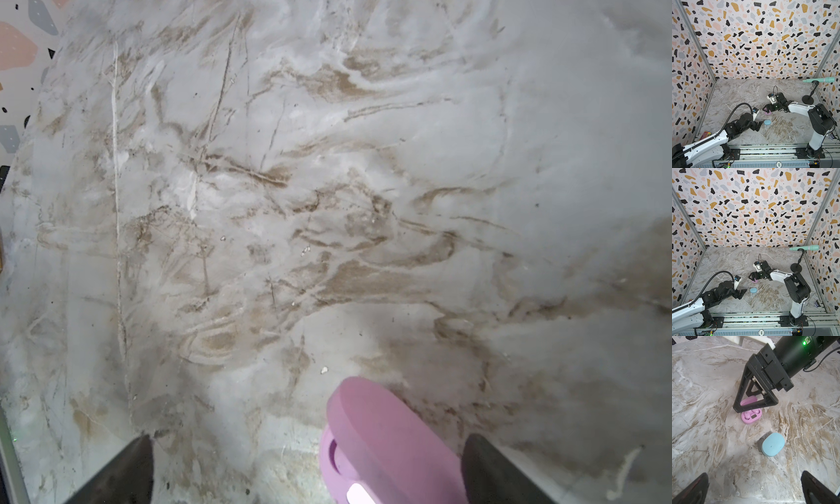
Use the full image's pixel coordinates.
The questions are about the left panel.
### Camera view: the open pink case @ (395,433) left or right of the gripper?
Right

